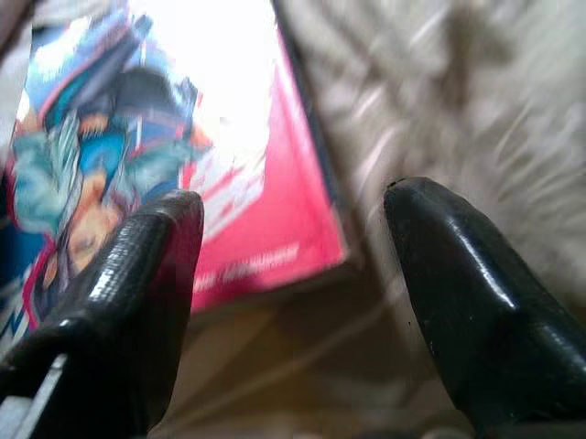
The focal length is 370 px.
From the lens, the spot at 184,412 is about 10.3 cm away.
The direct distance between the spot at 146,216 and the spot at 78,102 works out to 13.8 cm.
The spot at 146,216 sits 7.1 cm from the camera.
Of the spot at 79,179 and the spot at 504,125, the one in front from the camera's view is the spot at 504,125.
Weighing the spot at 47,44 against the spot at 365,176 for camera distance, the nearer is the spot at 365,176.
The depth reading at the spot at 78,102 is 17.5 cm.
